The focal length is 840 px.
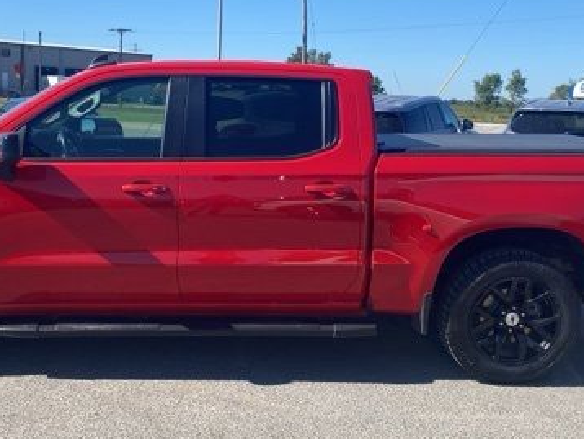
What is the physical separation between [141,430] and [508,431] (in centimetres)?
191

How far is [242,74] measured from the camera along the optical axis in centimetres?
496

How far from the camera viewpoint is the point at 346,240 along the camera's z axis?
16.0 ft

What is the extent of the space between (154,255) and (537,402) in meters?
2.36

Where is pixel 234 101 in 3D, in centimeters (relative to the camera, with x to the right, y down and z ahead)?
(-34, -69, 493)

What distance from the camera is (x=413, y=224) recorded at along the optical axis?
4.90m

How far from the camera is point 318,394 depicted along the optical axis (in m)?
4.88

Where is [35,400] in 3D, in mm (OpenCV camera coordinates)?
(-1425, 1004, 4626)

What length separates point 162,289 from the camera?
16.0 feet

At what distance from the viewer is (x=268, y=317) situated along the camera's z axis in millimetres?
5051

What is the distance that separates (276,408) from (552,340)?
1.72 metres

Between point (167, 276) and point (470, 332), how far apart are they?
1.83m

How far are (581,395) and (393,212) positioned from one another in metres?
1.55

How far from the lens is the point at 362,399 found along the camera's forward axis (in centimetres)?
483

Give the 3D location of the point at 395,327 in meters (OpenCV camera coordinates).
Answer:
(0.75, 0.78, 6.15)

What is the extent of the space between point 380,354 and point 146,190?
196cm

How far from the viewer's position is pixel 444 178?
487cm

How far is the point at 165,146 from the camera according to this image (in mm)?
4851
